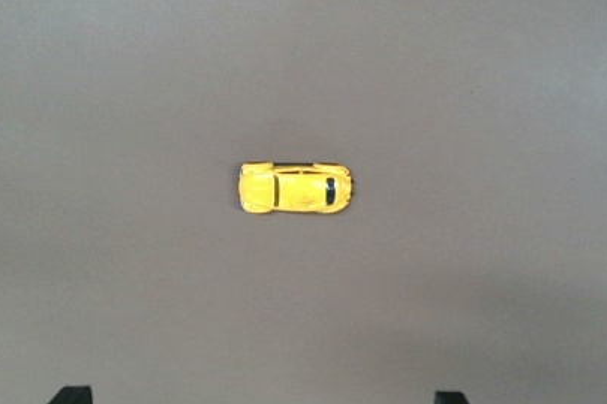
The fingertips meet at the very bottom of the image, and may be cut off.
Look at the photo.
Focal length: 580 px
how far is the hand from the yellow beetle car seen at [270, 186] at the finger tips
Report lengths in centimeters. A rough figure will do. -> Approximately 38 cm.
